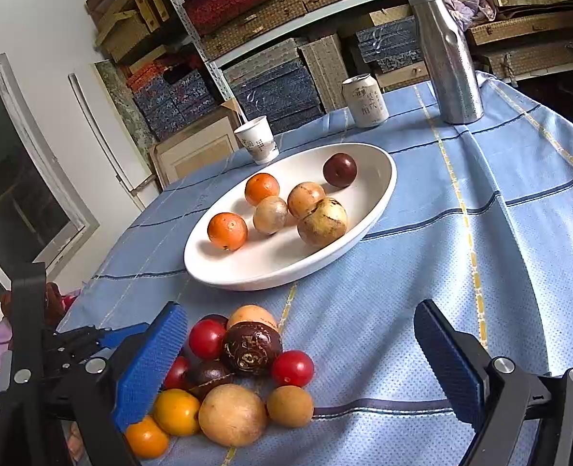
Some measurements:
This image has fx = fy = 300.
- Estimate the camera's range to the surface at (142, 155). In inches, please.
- The surface at (142, 155) sits about 63.2 inches away.
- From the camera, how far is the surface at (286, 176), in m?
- About 0.420 metres from the camera.
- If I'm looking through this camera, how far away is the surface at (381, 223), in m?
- Estimated at 0.272 metres.
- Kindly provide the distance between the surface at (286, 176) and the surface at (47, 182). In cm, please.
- Somewhere around 142.9 centimetres.
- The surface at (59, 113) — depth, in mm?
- Estimated at 1126 millimetres.
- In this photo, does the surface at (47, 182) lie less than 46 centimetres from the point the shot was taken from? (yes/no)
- No
